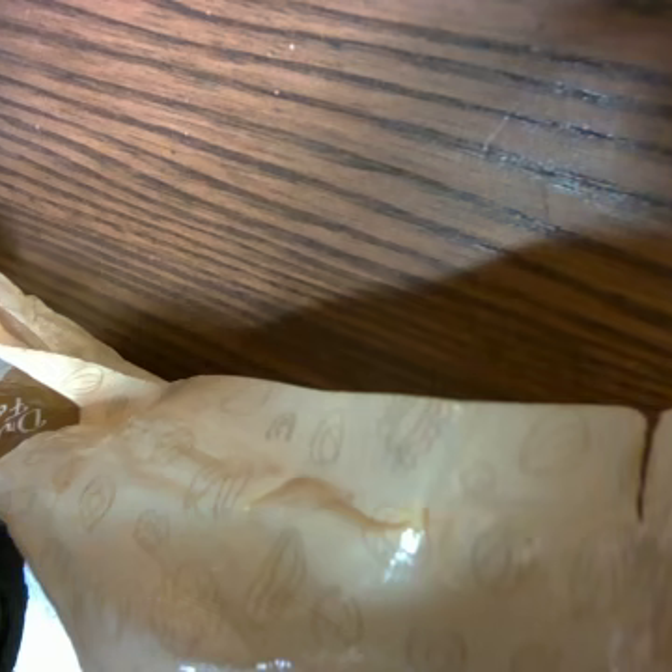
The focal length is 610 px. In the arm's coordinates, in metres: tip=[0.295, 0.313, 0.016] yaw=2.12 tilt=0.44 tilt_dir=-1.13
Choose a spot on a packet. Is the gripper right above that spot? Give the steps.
Packet: pixel (267, 525)
Where the gripper would land: (332, 554)
Offset right in the image ≈ -0.006 m
Offset up in the image ≈ 0.009 m
Image right, in the arm's axes = (cos(yaw), sin(yaw)) = (cos(2.12), sin(2.12)) = (-0.522, 0.853)
Image up, in the arm's axes = (-sin(yaw), cos(yaw)) = (-0.853, -0.522)
Move = offset right * image right + offset up * image up = -0.006 * (-0.522, 0.853) + 0.009 * (-0.853, -0.522) = (-0.005, -0.010) m
Goal = tip + move = (0.295, 0.313) + (-0.005, -0.010) = (0.290, 0.303) m
Length of the move = sqrt((-0.005)^2 + (-0.010)^2) = 0.011 m
Lined up (within 0.02 m)? 0.011 < 0.02, so yes
